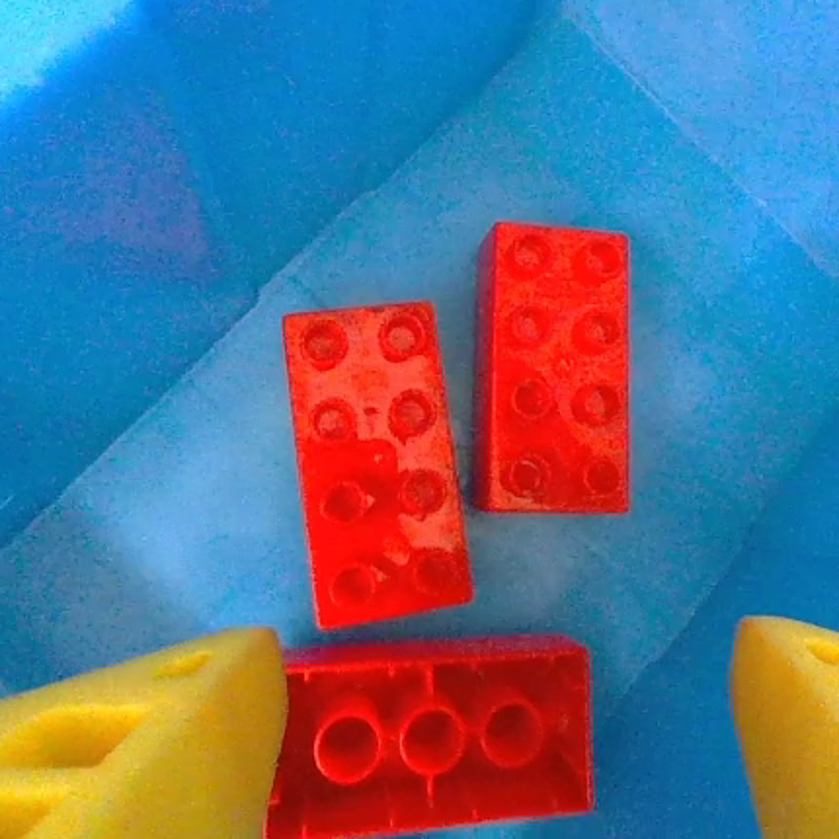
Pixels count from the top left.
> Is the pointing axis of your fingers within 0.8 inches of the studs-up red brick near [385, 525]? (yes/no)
No.
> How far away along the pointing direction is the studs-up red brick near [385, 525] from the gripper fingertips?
The along-axis distance from the fingertips to the studs-up red brick near [385, 525] works out to 0.056 metres.
